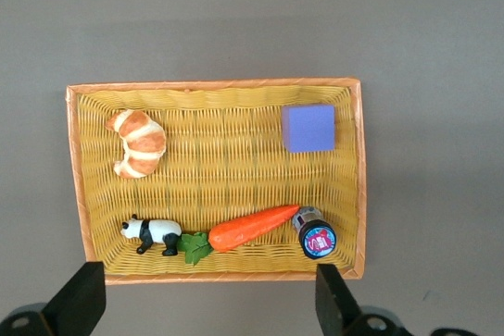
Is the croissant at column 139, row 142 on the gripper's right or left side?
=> left
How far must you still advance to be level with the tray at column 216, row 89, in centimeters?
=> 33.1
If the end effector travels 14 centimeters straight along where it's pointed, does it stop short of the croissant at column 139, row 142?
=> yes
